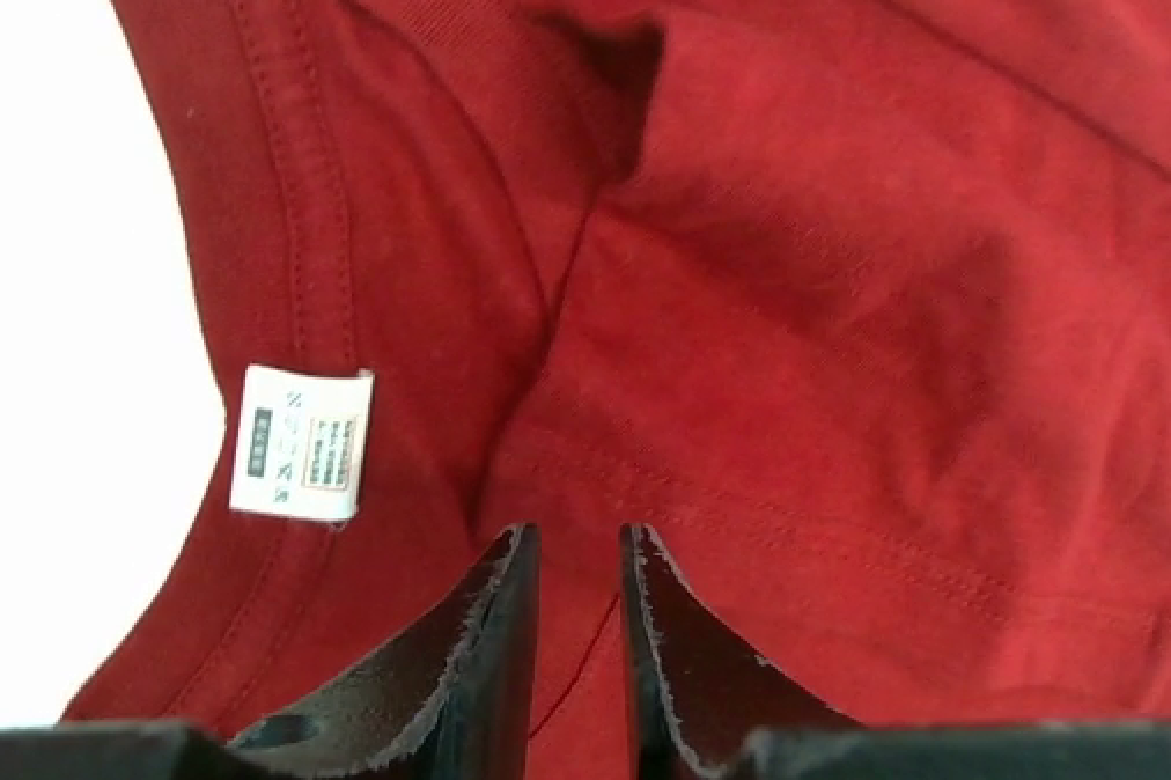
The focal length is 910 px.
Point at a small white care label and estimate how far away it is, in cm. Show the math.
Position in the image: (299, 440)
Endpoints: (291, 516), (309, 376)
Apparent size = sqrt((309 - 291)**2 + (516 - 376)**2) = 141 px
True size ~ 2.5 cm
Distance = focal length * true size / apparent size = 910 * 2.5 / 141 = 16.1 cm
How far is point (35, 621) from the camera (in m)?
0.157
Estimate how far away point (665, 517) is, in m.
0.184
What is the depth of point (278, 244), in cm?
15.2
